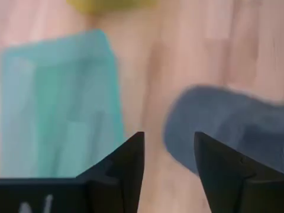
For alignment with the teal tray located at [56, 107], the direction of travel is left.
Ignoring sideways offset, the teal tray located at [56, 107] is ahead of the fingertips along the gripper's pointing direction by 24.7 cm.
